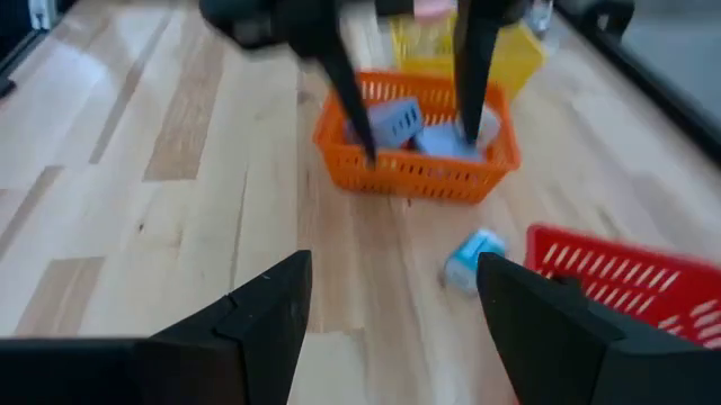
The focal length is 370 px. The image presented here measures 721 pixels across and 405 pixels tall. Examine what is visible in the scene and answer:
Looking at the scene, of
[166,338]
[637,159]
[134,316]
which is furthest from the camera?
[637,159]

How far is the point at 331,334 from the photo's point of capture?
9.31 inches

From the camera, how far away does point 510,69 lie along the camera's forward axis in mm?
369

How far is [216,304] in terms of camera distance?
2.81 inches

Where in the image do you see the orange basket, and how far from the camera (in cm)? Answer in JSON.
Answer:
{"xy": [411, 158], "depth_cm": 27.2}

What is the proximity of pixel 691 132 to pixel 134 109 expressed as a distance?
582 mm

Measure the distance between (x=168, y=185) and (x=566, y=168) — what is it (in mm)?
363

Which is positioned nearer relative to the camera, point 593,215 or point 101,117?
point 593,215

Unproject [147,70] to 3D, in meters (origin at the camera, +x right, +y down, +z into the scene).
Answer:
(-0.253, -0.160, 0.430)

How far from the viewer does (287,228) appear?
0.289m

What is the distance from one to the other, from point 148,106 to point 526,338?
424mm

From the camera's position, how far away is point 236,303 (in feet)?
0.234

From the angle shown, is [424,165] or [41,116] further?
[41,116]

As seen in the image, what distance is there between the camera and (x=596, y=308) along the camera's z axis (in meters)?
0.070

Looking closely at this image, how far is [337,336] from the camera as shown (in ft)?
0.773

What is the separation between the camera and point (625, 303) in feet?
0.787

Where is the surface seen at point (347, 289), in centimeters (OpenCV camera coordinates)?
(-0.9, 5.9, 25.8)

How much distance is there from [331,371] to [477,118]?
167mm
